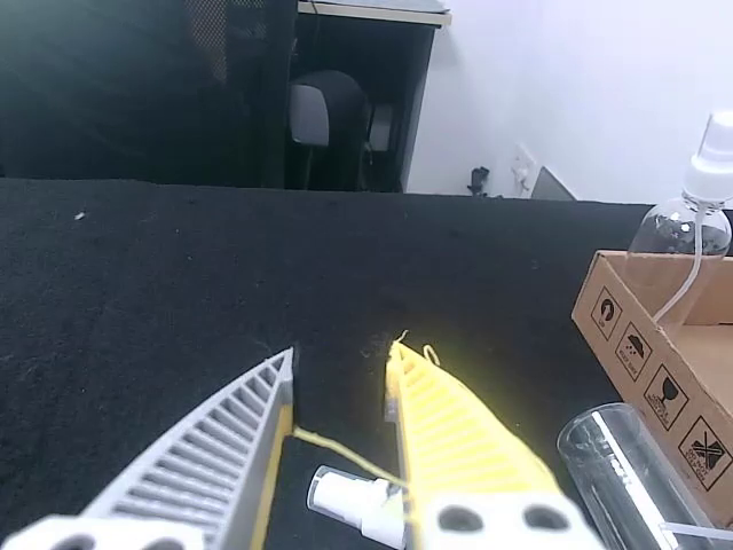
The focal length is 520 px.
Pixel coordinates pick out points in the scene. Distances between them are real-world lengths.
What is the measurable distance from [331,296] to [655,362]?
22.4cm

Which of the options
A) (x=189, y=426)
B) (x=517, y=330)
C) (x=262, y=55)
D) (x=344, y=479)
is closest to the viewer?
(x=189, y=426)

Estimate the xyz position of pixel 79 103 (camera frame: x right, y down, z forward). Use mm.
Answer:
(-342, -208, 651)

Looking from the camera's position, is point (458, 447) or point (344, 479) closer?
point (458, 447)

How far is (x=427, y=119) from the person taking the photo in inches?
62.18

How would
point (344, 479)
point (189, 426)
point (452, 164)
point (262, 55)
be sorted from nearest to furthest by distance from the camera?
point (189, 426)
point (344, 479)
point (262, 55)
point (452, 164)

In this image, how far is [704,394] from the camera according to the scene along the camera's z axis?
0.270 metres

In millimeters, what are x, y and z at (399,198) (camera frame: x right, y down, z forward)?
(47, -77, 555)

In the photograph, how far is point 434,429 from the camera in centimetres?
10.2

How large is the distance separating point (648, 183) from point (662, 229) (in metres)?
0.788

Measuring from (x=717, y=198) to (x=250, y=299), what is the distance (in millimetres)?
311

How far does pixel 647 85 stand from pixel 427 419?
1.105 metres

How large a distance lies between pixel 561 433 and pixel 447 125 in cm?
142.6

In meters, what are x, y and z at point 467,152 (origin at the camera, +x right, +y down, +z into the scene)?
(0.360, -0.379, 1.674)

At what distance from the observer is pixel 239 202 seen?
1.725ft

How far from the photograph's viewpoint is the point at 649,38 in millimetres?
982

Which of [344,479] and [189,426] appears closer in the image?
[189,426]

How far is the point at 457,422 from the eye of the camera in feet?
0.338

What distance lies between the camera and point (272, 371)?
11.9 centimetres

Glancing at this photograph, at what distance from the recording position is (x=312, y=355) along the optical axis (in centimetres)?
35.8

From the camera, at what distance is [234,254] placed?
451mm

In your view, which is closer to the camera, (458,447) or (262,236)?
(458,447)

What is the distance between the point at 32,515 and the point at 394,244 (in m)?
0.331
